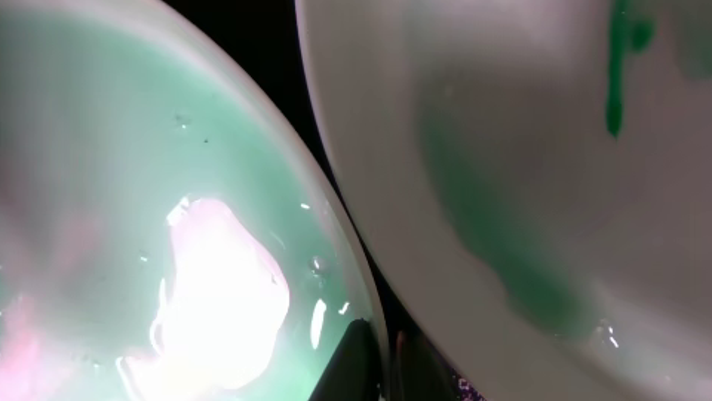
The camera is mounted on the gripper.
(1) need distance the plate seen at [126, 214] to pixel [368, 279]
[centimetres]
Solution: Somewhere around 5.7 centimetres.
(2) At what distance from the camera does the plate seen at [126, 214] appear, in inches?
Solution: It's roughly 4.3 inches from the lens.
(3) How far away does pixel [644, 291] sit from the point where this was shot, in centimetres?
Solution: Depth: 9.0 centimetres.
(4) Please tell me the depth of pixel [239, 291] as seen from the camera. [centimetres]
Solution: Close to 10.5 centimetres.
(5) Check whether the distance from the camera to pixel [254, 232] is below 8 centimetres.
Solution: No.
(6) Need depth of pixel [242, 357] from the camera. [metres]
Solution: Approximately 0.108 metres.
